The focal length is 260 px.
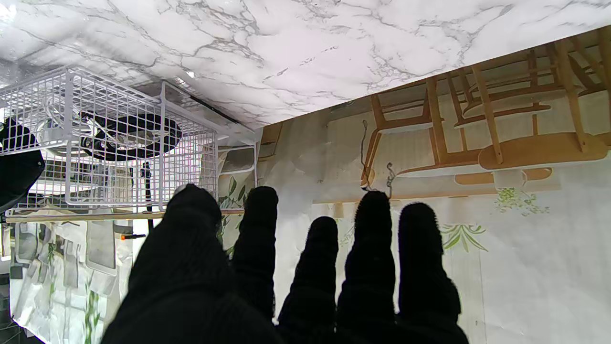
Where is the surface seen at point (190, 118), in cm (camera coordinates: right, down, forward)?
(-17.4, -10.1, 41.2)

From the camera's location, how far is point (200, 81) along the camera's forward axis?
0.356 metres

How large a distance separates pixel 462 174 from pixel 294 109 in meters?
0.364

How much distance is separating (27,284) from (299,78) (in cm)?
322.3

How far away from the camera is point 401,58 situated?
1.033 ft

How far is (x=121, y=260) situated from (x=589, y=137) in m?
1.842

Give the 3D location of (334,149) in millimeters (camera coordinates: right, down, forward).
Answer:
(96, -92, 730)

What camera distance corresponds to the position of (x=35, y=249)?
7.281 ft

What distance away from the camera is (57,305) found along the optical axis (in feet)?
6.031

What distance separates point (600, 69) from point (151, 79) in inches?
29.86

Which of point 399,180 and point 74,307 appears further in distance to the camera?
point 74,307

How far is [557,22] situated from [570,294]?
1.301 ft

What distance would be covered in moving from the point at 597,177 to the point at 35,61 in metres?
0.809

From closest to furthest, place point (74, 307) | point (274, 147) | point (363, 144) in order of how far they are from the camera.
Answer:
point (363, 144)
point (274, 147)
point (74, 307)

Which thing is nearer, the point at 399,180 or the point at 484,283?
the point at 484,283

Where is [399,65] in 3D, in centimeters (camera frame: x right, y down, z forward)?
(12.8, -14.9, 33.2)

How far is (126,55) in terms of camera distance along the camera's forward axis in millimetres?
292

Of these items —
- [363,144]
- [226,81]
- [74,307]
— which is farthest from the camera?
[74,307]

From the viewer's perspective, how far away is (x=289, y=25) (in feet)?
0.829

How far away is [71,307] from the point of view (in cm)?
171.5

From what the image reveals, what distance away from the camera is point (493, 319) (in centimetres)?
44.2

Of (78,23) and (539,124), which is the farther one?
(539,124)

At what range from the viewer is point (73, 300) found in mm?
1710
